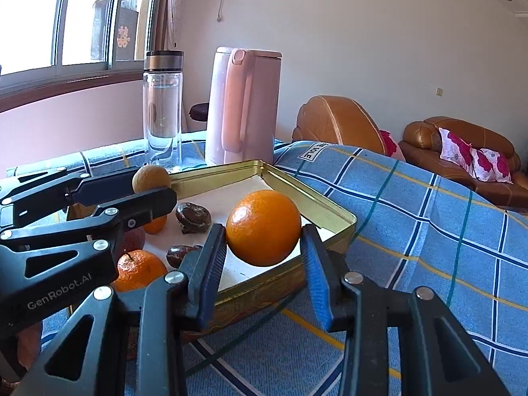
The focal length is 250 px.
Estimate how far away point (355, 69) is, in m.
2.24
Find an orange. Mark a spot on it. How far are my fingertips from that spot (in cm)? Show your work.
Where the fingertips would meet: at (263, 234), depth ~ 12.9 cm
Orange: at (264, 224), depth ~ 10.7 cm
Ahead = object depth - fingertip depth = 10.7 - 12.9 = -2.2 cm
Right of the fingertips ~ 0.0 cm
Down from the fingertips ~ -1.1 cm
Total distance = sqrt(ahead**2 + right**2 + down**2) = sqrt((-2.2)**2 + 0.0**2 + (-1.1)**2) = 2.5 cm
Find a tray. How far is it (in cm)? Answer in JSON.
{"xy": [264, 289], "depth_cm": 17.7}
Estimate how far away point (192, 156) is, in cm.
49.3
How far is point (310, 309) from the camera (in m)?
0.19
